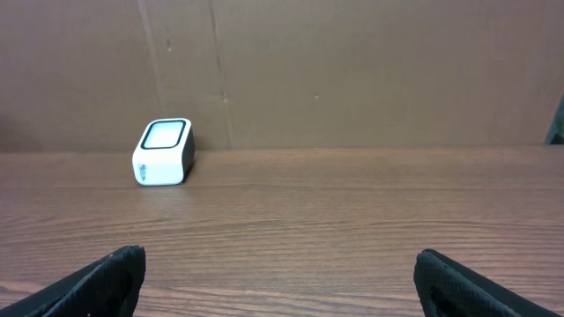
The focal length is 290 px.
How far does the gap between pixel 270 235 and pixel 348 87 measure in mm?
346

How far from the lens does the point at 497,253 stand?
33.2 cm

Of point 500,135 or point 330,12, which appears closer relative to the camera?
point 330,12

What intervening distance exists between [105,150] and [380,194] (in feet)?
2.10

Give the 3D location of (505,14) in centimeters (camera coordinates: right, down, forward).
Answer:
(39.3, -24.9, 49.3)

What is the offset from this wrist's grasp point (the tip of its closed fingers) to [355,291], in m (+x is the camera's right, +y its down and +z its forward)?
(0.079, 0.104, 0.201)

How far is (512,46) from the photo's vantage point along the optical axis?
20.18 inches

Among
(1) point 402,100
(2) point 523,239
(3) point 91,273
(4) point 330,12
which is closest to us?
(3) point 91,273

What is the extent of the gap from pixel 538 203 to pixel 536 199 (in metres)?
0.01

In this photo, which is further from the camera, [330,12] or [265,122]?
[265,122]

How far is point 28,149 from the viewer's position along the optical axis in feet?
2.37

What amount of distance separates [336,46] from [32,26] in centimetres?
62.7

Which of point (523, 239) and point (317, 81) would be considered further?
point (317, 81)

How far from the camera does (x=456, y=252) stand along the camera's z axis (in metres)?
0.34

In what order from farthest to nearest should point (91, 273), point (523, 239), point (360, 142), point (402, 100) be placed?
point (360, 142) → point (402, 100) → point (523, 239) → point (91, 273)

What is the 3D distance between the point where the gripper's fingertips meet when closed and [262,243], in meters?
0.28

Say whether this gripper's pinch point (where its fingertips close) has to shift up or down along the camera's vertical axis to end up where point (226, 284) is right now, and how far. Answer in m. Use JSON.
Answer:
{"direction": "down", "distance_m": 0.105}

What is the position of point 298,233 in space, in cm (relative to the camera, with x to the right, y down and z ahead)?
(2.5, 10.2, 38.2)

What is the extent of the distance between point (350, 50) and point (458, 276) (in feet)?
1.75

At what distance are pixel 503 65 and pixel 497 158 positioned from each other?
175 millimetres

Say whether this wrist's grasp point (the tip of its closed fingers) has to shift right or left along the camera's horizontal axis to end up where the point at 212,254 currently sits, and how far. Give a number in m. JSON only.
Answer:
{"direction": "left", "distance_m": 0.083}

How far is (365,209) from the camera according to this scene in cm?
42.3

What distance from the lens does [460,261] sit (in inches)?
12.76

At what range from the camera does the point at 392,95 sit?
57.2 cm

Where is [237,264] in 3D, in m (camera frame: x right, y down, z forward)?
(-0.050, 0.127, 0.337)

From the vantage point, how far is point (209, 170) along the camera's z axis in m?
0.56

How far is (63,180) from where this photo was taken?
0.56 meters
